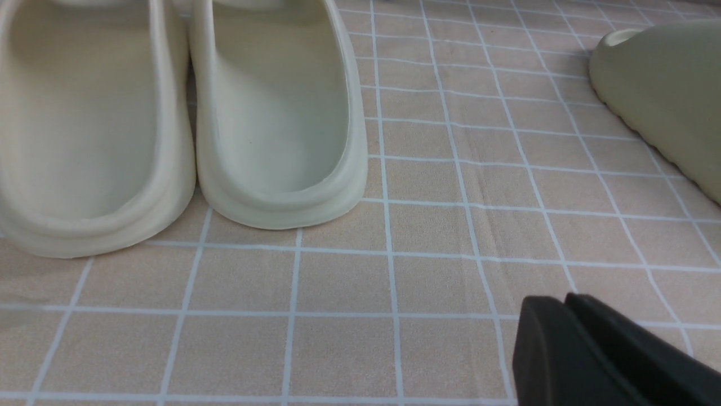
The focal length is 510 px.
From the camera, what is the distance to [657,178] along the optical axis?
0.338 metres

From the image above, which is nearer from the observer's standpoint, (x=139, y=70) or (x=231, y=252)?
(x=231, y=252)

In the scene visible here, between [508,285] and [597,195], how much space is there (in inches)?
4.08

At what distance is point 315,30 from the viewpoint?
0.337m

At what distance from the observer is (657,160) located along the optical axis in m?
0.352

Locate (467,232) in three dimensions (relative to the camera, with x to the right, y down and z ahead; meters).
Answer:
(0.059, 0.013, 0.284)

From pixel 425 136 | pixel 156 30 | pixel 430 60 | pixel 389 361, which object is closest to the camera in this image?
pixel 389 361

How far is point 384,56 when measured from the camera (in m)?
0.407

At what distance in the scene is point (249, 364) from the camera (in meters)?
0.216

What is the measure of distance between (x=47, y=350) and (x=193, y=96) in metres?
0.167

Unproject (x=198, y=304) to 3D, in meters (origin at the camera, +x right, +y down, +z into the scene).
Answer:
(-0.075, 0.043, 0.233)

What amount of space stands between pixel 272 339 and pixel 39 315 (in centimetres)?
10.1

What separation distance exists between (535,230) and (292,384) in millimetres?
162

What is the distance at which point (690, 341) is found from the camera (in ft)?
0.821

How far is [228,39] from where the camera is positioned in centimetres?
33.6

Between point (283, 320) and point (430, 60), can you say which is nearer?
point (283, 320)

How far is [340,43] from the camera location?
0.309 m

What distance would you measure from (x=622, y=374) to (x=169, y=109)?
23.9 centimetres

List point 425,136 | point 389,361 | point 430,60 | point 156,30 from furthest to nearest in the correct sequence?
point 430,60 → point 425,136 → point 156,30 → point 389,361

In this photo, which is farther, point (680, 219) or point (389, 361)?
point (680, 219)

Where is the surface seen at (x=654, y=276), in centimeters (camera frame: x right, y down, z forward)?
(15.8, 3.6, 27.8)

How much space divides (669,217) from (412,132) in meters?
0.167

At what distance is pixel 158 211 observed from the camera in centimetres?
24.4
